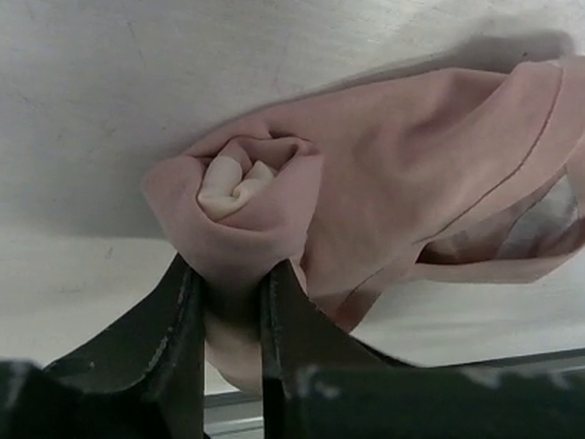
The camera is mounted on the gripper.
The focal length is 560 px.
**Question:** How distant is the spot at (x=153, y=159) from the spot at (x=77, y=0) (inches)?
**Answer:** 1.7

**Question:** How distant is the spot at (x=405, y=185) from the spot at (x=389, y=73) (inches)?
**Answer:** 1.1

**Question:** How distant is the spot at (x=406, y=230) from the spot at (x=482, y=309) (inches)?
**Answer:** 5.7

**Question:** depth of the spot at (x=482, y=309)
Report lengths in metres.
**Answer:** 0.275

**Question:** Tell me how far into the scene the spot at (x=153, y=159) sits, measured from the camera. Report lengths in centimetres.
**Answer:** 12.8

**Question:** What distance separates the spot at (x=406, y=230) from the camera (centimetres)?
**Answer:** 14.9

